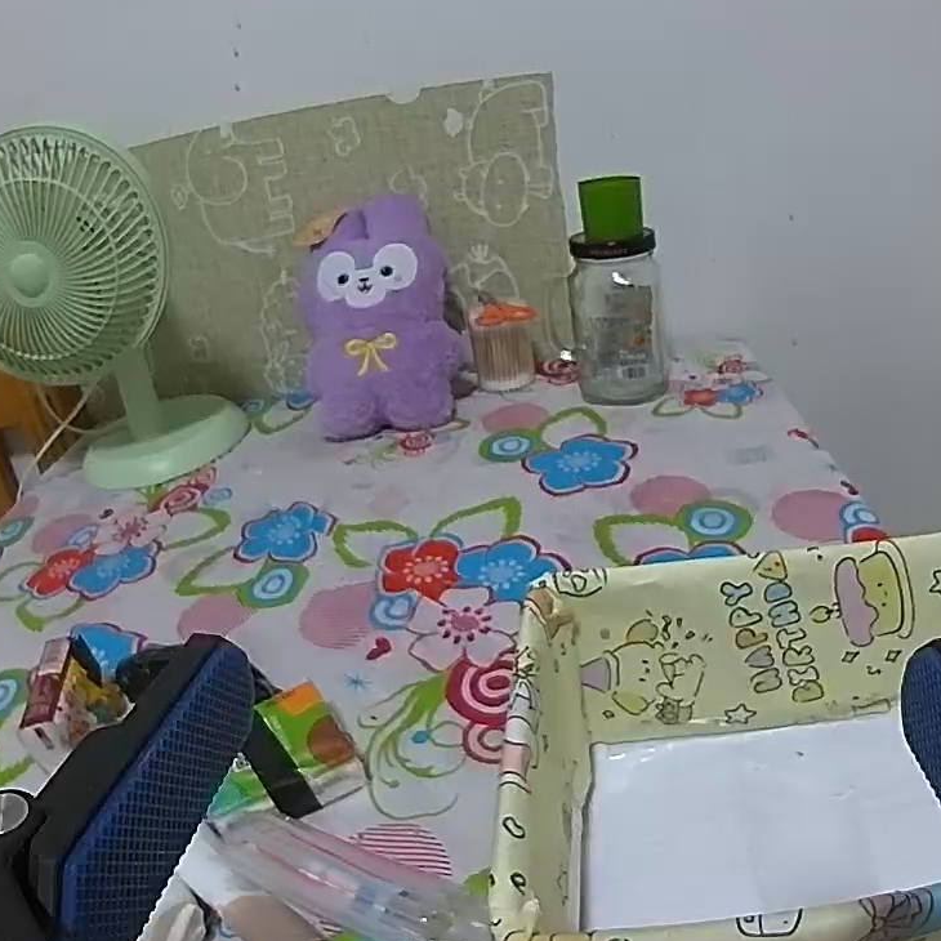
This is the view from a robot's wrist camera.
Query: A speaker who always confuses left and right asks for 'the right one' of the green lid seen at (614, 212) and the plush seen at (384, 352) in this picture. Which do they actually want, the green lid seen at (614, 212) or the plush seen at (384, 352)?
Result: The plush.
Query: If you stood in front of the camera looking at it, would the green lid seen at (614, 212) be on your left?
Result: Yes.
